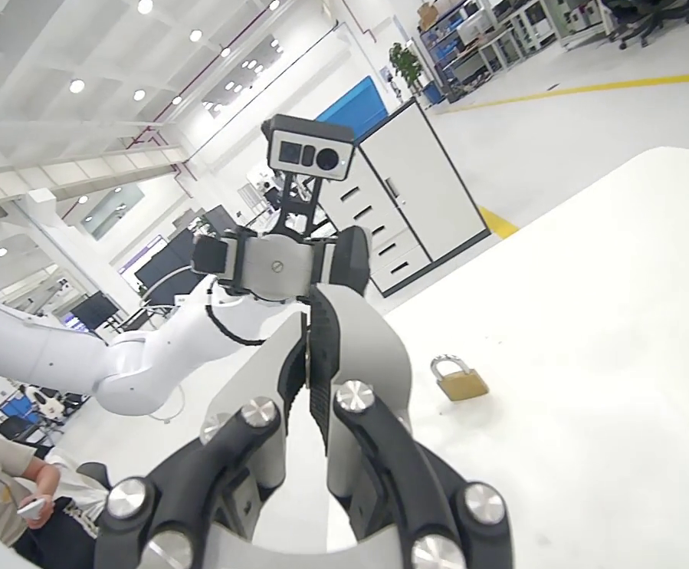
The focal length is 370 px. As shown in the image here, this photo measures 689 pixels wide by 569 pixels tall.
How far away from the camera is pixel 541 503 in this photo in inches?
11.30

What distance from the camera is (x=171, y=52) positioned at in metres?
5.443

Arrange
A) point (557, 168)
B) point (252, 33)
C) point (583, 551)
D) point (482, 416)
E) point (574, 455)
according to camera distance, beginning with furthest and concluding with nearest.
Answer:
point (252, 33), point (557, 168), point (482, 416), point (574, 455), point (583, 551)

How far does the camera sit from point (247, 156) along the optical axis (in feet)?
20.864

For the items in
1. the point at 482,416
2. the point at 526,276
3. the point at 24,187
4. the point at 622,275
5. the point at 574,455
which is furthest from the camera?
the point at 24,187

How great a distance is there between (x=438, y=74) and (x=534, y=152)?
4139 mm

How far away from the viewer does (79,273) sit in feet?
15.027

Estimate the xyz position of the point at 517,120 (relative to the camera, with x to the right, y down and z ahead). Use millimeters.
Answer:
(1694, -1600, 3841)

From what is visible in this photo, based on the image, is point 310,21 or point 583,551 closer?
point 583,551

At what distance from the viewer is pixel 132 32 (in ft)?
14.797

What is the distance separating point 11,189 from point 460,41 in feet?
22.673

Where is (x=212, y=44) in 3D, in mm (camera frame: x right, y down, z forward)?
(-2247, -4207, 6190)

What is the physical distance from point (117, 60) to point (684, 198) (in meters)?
6.306

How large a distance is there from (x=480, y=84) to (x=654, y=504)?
739.8cm

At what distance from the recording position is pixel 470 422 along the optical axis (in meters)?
0.394

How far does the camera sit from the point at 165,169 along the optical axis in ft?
21.283

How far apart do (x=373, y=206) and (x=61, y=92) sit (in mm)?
4822

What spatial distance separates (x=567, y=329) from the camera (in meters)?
0.416

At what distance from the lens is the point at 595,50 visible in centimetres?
407.7

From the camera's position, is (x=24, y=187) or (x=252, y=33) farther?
(x=252, y=33)

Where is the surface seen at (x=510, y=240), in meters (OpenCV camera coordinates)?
(0.275, -0.073, 0.644)

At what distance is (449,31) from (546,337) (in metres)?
6.876

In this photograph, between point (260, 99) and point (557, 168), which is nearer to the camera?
point (557, 168)
